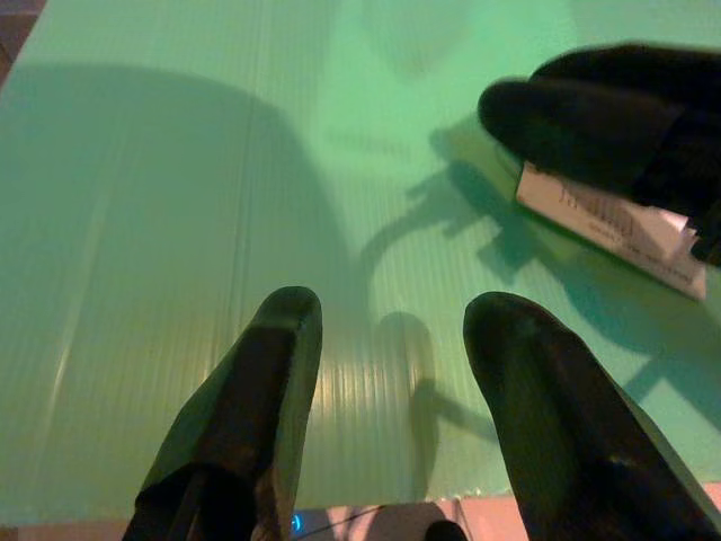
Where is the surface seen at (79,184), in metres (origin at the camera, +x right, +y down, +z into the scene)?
(-0.088, -0.027, 0.140)

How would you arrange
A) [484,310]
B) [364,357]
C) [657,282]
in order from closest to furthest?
[484,310] < [364,357] < [657,282]

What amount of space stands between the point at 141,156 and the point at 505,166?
13.1cm

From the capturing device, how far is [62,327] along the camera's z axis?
4.68 inches

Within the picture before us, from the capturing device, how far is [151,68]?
17.0 centimetres

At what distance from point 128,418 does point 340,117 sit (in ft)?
0.40

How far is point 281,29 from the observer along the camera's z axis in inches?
7.54

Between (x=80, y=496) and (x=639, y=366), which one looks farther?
(x=639, y=366)

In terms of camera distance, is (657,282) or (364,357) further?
(657,282)

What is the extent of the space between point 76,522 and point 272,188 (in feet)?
0.34

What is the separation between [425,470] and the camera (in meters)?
0.12

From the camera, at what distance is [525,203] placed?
166 mm

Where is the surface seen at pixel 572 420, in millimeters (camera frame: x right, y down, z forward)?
(29, 20, 63)

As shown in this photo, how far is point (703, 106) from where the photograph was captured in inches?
4.07

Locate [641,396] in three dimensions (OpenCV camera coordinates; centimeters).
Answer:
(8.5, 3.8, 14.0)

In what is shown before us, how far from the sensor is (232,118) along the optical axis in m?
0.17

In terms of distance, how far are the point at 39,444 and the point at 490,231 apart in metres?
0.14

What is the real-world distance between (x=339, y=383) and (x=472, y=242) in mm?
68

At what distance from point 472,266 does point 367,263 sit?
0.117 ft

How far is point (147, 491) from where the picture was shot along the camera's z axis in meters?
0.06

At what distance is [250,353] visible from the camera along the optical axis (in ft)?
0.24

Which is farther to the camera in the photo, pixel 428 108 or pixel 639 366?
pixel 428 108

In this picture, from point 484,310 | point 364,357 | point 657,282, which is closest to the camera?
point 484,310
